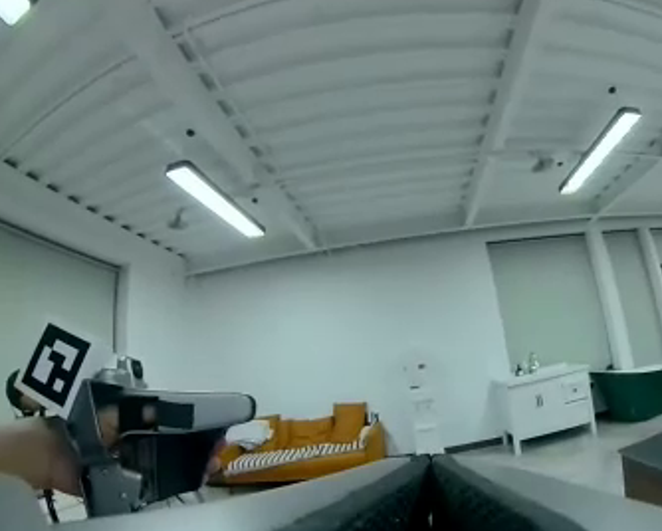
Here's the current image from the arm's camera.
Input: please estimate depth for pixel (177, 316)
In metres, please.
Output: 3.943 metres
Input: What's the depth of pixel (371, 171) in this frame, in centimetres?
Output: 274.2 centimetres
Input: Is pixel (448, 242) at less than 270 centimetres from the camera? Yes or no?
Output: no
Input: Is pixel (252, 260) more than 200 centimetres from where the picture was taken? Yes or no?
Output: yes
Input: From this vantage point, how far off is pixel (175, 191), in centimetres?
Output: 285.7 centimetres
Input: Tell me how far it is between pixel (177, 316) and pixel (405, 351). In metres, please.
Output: 2.940 metres
